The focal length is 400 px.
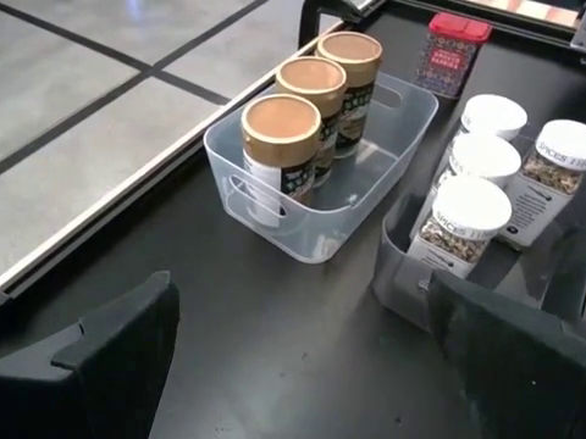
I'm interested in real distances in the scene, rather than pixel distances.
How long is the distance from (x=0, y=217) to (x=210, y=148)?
1392 millimetres

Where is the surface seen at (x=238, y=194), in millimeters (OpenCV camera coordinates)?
(-49, -22, 346)

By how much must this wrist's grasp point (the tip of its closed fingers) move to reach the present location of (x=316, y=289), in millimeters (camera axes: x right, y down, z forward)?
(17, 40, 229)

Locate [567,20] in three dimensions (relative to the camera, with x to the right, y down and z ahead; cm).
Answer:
(44.1, -32.2, 66.7)

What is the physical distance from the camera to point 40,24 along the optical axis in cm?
225.8

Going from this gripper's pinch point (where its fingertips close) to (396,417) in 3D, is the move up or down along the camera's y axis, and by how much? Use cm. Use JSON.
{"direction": "down", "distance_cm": 11.8}

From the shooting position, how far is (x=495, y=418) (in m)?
0.082

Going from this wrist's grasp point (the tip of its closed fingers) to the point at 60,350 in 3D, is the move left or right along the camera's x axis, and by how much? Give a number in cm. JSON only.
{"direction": "left", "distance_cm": 4.0}

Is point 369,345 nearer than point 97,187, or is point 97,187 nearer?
point 369,345

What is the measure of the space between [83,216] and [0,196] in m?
1.378

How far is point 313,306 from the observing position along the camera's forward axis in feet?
1.077

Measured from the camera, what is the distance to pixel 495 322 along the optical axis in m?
0.081

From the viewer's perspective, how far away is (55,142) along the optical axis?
1.600 m

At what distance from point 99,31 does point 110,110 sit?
2.733 feet

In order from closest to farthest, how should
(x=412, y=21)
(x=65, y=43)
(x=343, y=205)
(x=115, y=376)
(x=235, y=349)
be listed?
1. (x=115, y=376)
2. (x=235, y=349)
3. (x=343, y=205)
4. (x=412, y=21)
5. (x=65, y=43)

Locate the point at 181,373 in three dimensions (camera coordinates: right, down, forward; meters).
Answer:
(-0.083, 0.115, 0.286)

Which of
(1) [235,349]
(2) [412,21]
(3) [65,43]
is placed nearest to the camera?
(1) [235,349]

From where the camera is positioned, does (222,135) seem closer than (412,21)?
Yes

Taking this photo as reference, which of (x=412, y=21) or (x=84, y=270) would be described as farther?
(x=412, y=21)

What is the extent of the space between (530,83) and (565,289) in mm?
345

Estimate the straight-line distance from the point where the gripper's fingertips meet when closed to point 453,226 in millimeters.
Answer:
164

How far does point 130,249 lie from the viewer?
0.354 m

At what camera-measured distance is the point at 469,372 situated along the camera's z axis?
0.295 feet

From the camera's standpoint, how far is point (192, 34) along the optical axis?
2.252m

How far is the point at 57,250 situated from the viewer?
328 mm

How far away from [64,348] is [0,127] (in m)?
2.058
